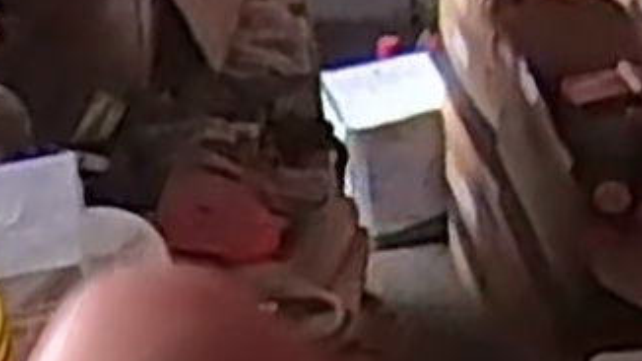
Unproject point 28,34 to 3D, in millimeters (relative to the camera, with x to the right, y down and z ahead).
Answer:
(-179, -89, 948)

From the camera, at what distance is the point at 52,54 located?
957 millimetres

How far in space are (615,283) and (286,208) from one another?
0.789 m

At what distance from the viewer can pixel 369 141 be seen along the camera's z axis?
8.608 ft

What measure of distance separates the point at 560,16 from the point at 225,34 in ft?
3.244

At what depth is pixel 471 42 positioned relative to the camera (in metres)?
2.349

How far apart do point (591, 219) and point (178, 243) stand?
91.4 centimetres

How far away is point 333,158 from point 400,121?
1663 mm

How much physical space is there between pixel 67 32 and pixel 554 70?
109.1cm

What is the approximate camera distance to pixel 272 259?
864 millimetres

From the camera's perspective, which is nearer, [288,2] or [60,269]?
[60,269]

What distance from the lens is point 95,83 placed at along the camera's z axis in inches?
38.45

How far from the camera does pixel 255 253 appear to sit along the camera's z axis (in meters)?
0.865

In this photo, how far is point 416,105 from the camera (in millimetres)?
2623

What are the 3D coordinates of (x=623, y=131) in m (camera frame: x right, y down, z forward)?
(0.347, -0.057, 1.807)

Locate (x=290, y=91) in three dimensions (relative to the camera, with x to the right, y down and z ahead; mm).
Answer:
(-21, -61, 1064)

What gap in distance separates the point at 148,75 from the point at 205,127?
6.5 cm

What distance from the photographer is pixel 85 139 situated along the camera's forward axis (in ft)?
3.148

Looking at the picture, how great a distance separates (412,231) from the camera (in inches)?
102.48
